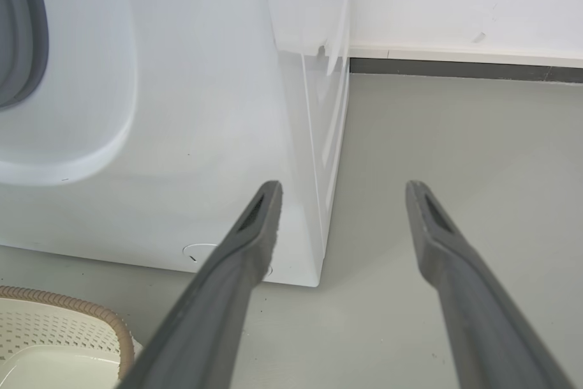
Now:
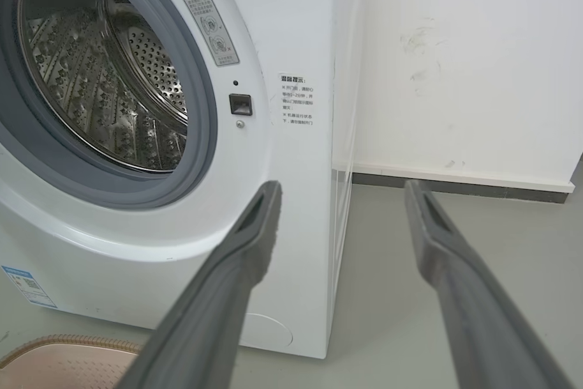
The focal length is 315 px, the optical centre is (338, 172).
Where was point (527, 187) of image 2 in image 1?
[576, 65]
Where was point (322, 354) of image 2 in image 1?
[314, 282]
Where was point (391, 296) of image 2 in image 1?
[401, 208]
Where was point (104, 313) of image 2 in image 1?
[44, 247]
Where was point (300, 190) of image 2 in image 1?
[208, 33]
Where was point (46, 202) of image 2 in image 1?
out of view
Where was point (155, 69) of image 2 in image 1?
out of view
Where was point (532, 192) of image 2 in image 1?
[580, 72]
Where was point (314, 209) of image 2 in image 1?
[248, 77]
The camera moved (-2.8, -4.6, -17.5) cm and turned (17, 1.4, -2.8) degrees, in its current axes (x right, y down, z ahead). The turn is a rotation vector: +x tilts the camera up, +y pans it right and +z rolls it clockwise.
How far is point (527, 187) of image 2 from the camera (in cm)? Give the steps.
Same point in image 1: (576, 65)
Lens distortion: too large to triangulate
Estimated depth ≈ 95.3 cm
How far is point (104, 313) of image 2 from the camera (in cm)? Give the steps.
Same point in image 1: (44, 247)
Lens distortion: too large to triangulate
Estimated depth ≈ 57.7 cm
